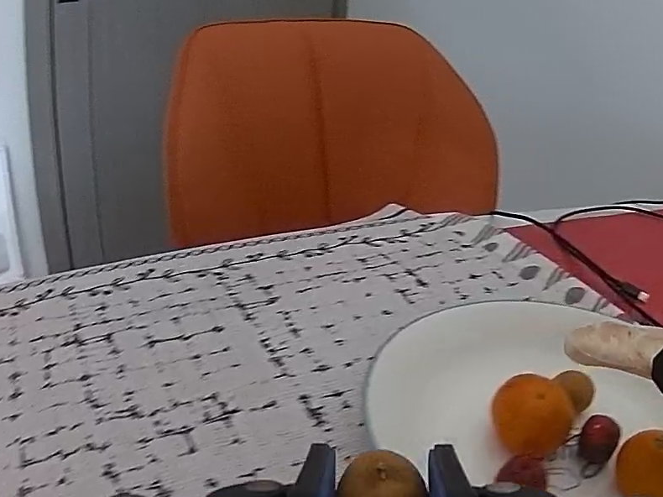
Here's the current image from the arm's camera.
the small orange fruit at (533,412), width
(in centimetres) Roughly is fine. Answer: 4
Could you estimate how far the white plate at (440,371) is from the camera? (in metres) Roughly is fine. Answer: 0.33
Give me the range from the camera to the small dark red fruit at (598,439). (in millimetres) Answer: 293
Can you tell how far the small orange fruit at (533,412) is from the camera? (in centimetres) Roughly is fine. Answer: 29
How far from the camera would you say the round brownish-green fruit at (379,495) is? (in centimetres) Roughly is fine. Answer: 13
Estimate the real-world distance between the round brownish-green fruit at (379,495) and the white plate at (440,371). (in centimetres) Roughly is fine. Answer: 21
